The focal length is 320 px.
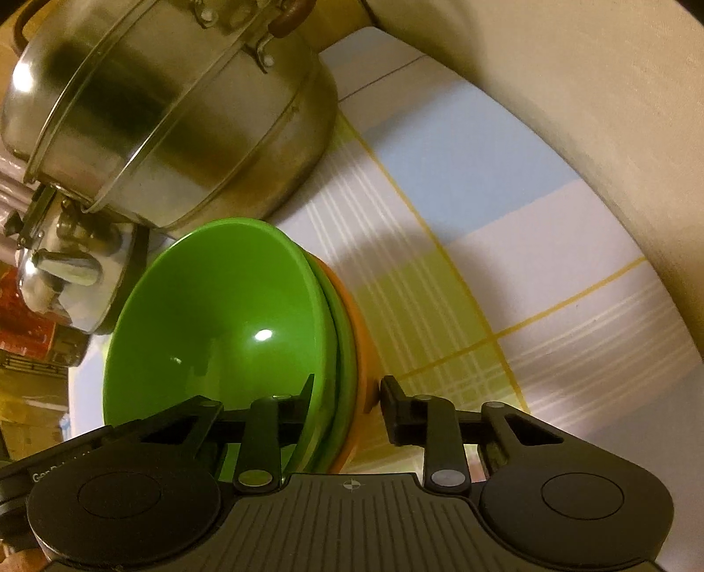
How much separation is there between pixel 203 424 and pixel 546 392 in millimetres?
176

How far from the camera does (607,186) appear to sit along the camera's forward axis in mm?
166

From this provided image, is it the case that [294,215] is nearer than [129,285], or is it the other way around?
[294,215]

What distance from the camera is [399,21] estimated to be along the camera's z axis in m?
0.295

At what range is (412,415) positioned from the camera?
97mm

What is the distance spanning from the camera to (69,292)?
1.144 ft

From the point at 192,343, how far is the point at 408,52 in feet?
1.232

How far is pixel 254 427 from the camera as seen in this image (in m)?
0.077

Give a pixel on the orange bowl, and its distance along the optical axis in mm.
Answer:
(359, 352), 119 mm

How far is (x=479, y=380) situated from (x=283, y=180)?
22.3cm

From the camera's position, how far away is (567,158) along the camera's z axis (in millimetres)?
193

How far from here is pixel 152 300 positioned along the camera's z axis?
0.564ft

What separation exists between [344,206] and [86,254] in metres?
0.350

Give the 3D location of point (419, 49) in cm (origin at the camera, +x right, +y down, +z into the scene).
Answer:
(8.6, -30.9, 30.8)

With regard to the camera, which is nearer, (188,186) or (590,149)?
(590,149)

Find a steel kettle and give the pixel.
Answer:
(66, 273)

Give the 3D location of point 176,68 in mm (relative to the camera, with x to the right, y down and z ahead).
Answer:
(-112, -152, 151)

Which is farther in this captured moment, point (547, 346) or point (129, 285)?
point (129, 285)

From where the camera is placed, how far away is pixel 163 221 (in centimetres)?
26.6
